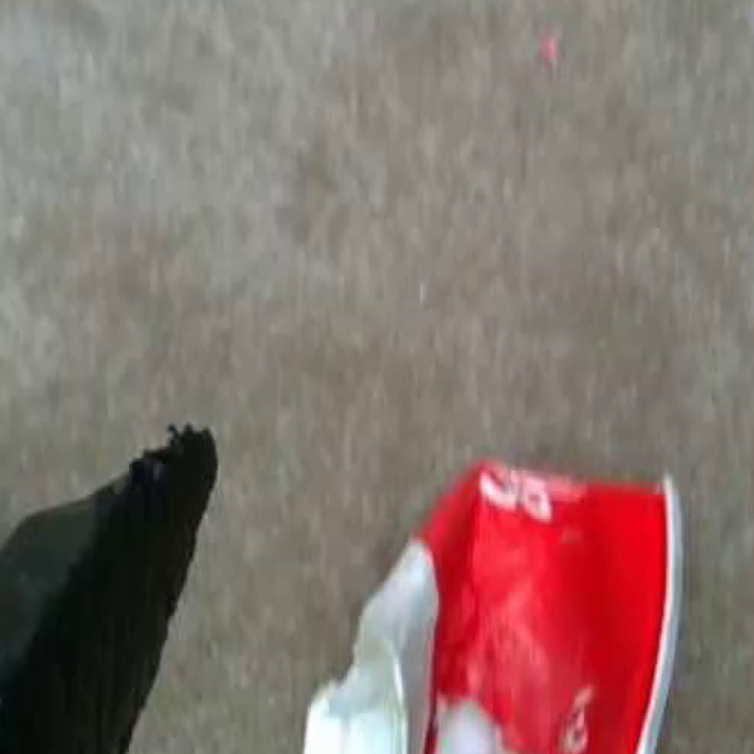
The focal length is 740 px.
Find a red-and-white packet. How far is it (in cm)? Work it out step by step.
Position in the image: (525, 619)
Edge pixels: (320, 692), (660, 721)
Apparent span = sqrt((660 - 320)^2 + (721 - 692)^2) = 341 px
Physical span ≈ 9.2 cm
Distance from the camera = focal length * physical span / apparent span = 740 * 9.2 / 341 = 20.0 cm
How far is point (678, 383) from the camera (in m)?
0.233
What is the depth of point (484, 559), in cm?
19.6
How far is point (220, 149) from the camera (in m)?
0.258
